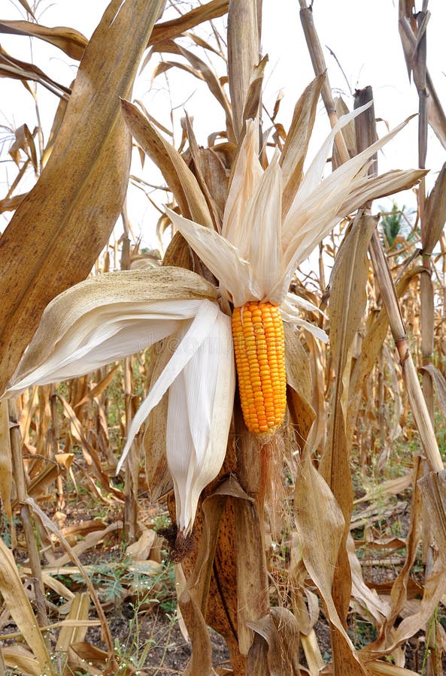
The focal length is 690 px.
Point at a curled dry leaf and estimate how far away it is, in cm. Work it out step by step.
Pixel: (320, 540)
Edges: (304, 454), (348, 672)
Size in pixels = √((348 - 304)² + (672 - 454)²) = 222 px
Real size ≈ 25.6 cm
Distance = focal length · real size / size in pixels = 690 · 25.6 / 222 = 79.6 cm
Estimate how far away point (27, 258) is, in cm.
66.4
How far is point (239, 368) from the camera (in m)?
0.70
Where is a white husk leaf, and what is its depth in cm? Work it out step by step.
Pixel: (201, 419)
Edges: (180, 529), (220, 312)
Size in pixels = √((220 - 180)² + (529 - 312)²) = 221 px
Real size ≈ 21.5 cm
Distance = focal length · real size / size in pixels = 690 · 21.5 / 221 = 67.1 cm
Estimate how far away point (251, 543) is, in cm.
74.7
